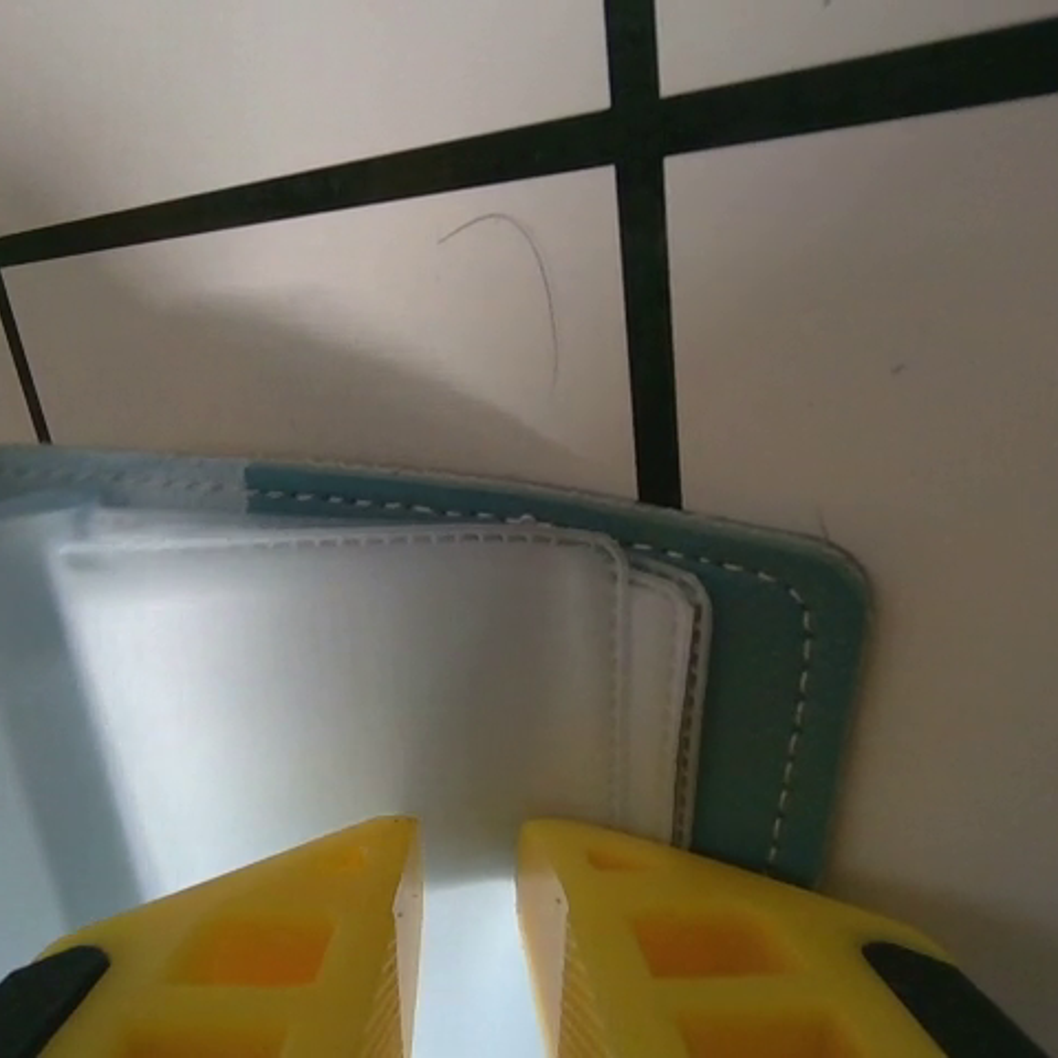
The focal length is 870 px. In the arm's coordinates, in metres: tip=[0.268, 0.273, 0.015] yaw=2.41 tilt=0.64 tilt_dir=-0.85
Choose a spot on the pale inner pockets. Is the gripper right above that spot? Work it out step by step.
Pale inner pockets: pixel (380, 686)
Where the gripper would land: (483, 859)
Error right in the image ≈ -0.012 m
Error up in the image ≈ 0.018 m
Image right, in the arm's axes = (cos(yaw), sin(yaw)) = (cos(2.41), sin(2.41)) = (-0.744, 0.668)
Image up, in the arm's axes = (-sin(yaw), cos(yaw)) = (-0.668, -0.744)
Move = error right × image right + error up × image up = -0.012 × (-0.744, 0.668) + 0.018 × (-0.668, -0.744) = (-0.003, -0.021) m
Goal = tip + move = (0.268, 0.273) + (-0.003, -0.021) = (0.265, 0.252) m
Distance to move = √((-0.003)² + (-0.021)²) = 0.021 m
Lined up (within 0.02 m)? 0.021 ≥ 0.02, so no
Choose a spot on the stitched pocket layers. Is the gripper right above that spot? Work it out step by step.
Stitched pocket layers: pixel (662, 686)
Where the gripper would land: (483, 859)
Error right in the image ≈ 0.017 m
Error up in the image ≈ 0.026 m
Image right, in the arm's axes = (cos(yaw), sin(yaw)) = (cos(2.41), sin(2.41)) = (-0.744, 0.668)
Image up, in the arm's axes = (-sin(yaw), cos(yaw)) = (-0.668, -0.744)
Move = error right × image right + error up × image up = 0.017 × (-0.744, 0.668) + 0.026 × (-0.668, -0.744) = (-0.030, -0.008) m
Goal = tip + move = (0.268, 0.273) + (-0.030, -0.008) = (0.238, 0.265) m
Distance to move = √((-0.030)² + (-0.008)²) = 0.031 m
Lined up (within 0.02 m)? 0.031 ≥ 0.02, so no
